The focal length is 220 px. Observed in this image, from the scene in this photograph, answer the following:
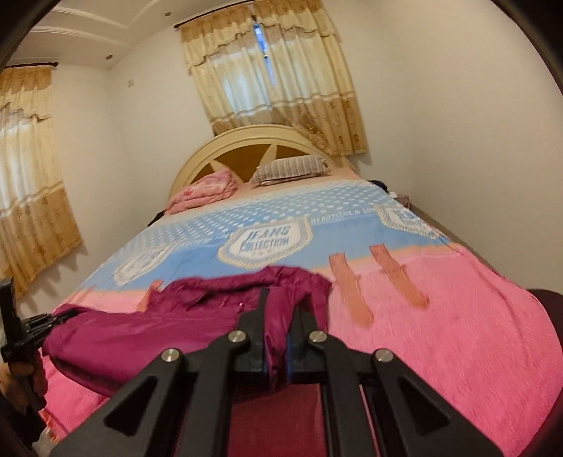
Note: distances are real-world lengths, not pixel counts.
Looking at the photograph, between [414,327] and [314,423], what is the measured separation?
0.235 m

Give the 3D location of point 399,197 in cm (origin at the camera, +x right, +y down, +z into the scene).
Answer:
(125.4, -43.1, 189.2)

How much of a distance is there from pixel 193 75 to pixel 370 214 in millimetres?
2051

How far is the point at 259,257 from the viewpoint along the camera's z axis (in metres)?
0.680

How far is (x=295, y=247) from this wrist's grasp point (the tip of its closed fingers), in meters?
0.558

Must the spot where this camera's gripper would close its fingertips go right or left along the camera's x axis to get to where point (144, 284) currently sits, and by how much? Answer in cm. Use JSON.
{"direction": "left", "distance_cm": 46.5}

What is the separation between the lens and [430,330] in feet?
0.913

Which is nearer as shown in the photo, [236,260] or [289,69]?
[236,260]

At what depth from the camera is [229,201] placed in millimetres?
1491

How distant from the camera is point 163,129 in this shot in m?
1.851

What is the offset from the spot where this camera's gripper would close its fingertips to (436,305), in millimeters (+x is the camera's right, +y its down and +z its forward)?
(314, 92, 191)

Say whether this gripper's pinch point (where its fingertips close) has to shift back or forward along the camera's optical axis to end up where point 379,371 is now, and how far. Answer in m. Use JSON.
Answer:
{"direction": "back", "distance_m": 0.070}

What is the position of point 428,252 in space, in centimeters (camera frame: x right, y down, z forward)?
(41.9, 3.5, 48.3)

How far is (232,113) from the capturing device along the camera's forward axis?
69.10 inches

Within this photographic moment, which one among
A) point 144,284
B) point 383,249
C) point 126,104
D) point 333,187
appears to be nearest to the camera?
point 383,249

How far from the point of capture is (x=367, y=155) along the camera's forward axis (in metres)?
1.809

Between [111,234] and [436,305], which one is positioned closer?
[436,305]

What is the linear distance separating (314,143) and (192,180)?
4.076 feet

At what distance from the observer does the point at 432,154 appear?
1.250 metres

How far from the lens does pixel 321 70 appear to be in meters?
1.449

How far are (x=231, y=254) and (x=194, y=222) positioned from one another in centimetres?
58.8

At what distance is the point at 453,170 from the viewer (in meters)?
1.049

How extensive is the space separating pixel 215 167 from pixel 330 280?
180.8 cm

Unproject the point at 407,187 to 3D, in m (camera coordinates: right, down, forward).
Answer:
(1.355, -0.540, 1.871)

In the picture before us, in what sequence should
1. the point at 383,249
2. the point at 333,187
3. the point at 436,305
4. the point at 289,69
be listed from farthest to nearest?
the point at 289,69 → the point at 333,187 → the point at 383,249 → the point at 436,305

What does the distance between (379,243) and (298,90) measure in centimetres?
169.0

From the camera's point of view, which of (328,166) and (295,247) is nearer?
(295,247)
